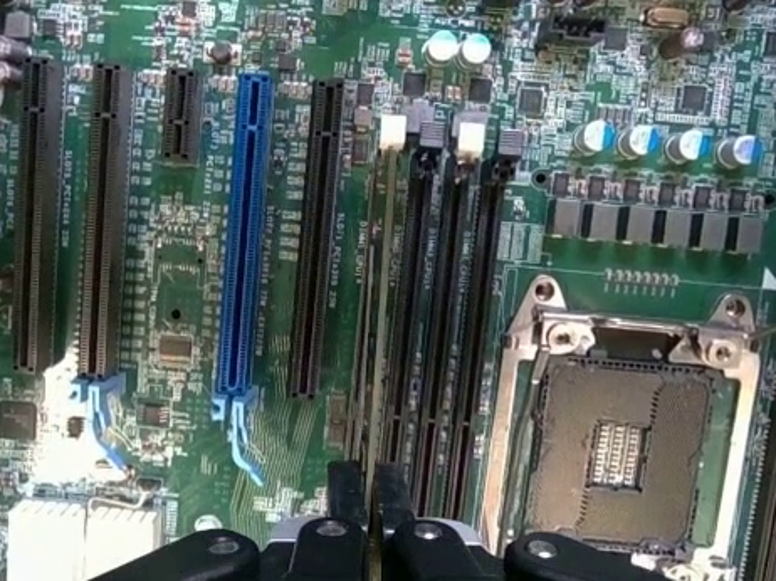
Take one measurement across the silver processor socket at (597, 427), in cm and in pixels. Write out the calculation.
Actual size: about 7.8 cm
Edge pixels: (494, 415), (748, 446)
Size in pixels = sqrt((748 - 494)^2 + (446 - 415)^2) = 256 px
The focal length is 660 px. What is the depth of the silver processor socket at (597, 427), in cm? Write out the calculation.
Distance = focal length * actual size / size in pixels = 660 * 7.8 / 256 = 20.1 cm
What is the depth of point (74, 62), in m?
0.193
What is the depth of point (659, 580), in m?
0.096
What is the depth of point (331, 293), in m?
0.198
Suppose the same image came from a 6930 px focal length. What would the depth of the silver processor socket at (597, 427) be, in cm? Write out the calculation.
Distance = focal length * actual size / size in pixels = 6930 * 7.8 / 256 = 211.1 cm
